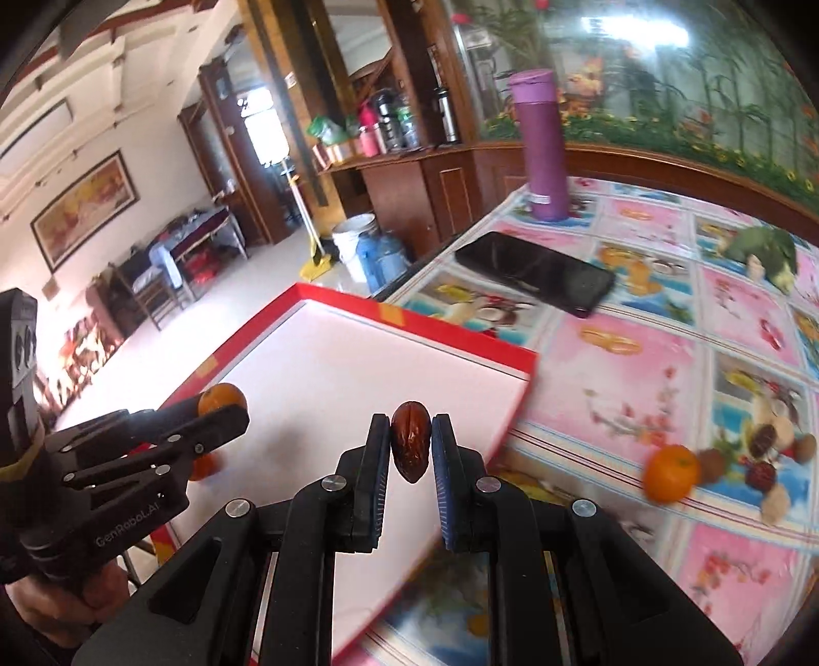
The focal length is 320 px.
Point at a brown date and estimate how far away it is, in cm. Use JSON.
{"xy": [409, 441], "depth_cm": 11.6}
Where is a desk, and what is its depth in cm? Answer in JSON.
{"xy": [639, 369], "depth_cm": 18.7}
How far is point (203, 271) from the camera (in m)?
3.20
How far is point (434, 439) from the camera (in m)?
0.11
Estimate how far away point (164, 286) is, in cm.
261.6
